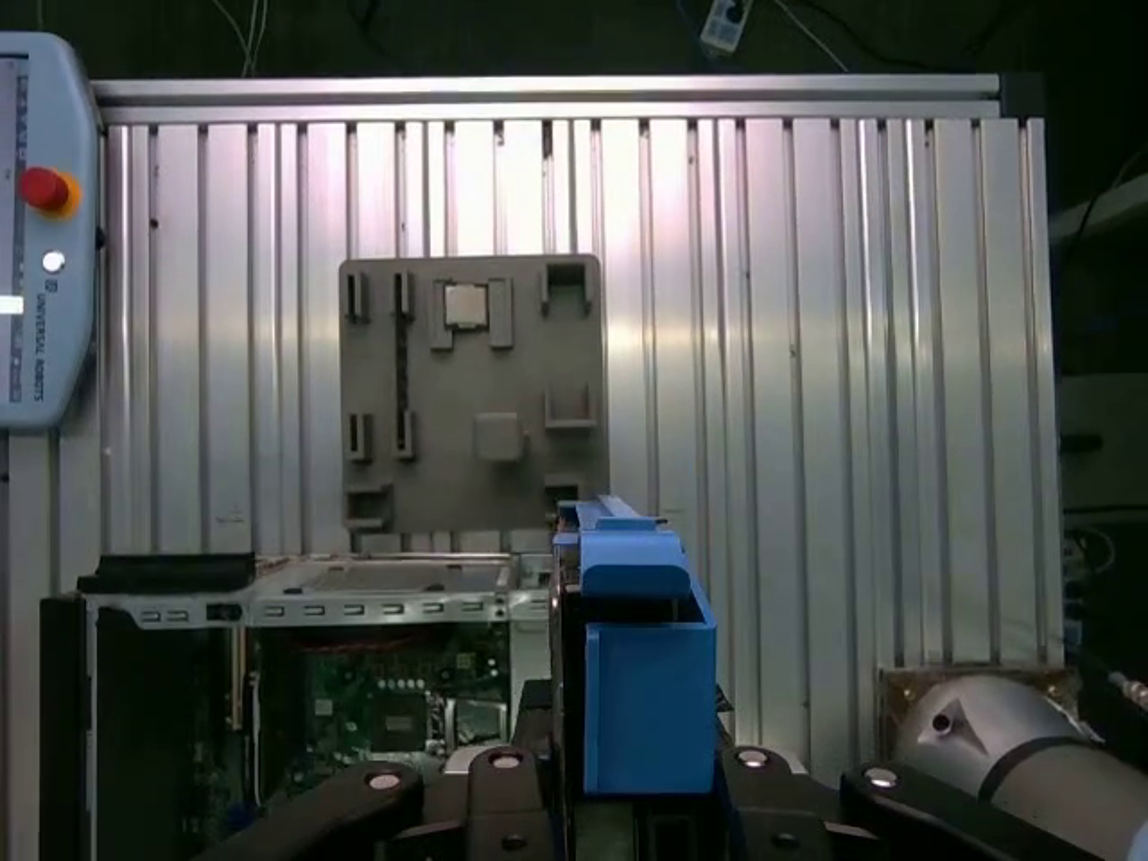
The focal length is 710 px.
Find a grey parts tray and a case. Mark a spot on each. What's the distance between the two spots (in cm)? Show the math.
Grey parts tray: pixel (478, 393), depth ≈ 56.5 cm
Case: pixel (269, 698), depth ≈ 48.8 cm
Offset in the image plane ≈ 25.4 cm
Depth offset = 56.5 - 48.8 = 7.7 cm
Distance = sqrt(offset in the image plane^2 + depth offset^2) = sqrt(25.4^2 + 7.7^2) = 26.5 cm
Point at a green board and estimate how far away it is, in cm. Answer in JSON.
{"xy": [386, 709], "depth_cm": 54.6}
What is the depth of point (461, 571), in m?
0.472
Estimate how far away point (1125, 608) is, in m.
1.382
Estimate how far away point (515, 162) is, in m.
0.580
